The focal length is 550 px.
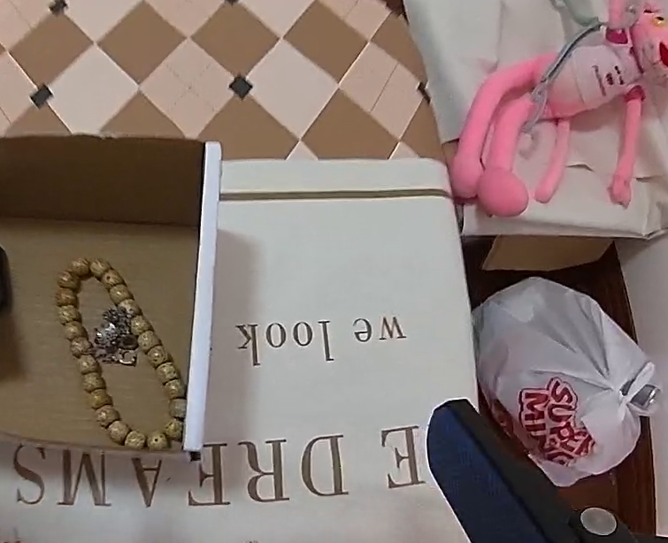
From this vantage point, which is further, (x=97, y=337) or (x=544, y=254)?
(x=544, y=254)

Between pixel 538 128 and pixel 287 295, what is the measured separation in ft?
1.94

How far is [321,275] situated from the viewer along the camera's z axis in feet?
0.89

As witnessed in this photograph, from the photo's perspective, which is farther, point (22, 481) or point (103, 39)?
point (103, 39)

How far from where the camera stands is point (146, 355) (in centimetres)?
23.5

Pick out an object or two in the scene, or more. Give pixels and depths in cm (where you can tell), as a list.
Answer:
- wooden bead bracelet (115, 354)
- open cardboard box (204, 284): 18.2 cm
- plastic bag (558, 380): 60.9 cm
- pink plush toy (575, 87): 67.0 cm

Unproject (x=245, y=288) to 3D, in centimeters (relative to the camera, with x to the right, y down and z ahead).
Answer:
(-4.3, 0.8, 26.1)

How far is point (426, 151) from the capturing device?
0.32 meters

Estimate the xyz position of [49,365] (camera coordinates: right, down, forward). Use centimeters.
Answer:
(-12.8, 4.5, 22.2)

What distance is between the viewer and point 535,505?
79 mm

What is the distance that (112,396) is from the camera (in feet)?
0.74

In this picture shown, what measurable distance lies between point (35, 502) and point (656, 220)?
78.5 cm

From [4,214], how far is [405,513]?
0.25m

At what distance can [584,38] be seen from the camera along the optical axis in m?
0.67

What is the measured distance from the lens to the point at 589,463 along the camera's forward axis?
0.60 meters

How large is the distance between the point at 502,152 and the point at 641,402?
36.5cm

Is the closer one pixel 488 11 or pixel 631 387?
pixel 631 387

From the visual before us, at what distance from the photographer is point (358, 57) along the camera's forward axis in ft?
1.10
